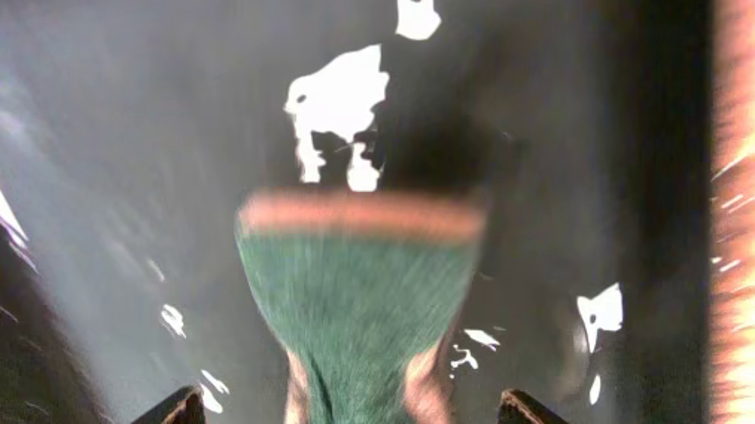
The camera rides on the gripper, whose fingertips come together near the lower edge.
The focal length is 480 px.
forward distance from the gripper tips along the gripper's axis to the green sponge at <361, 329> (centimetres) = 2
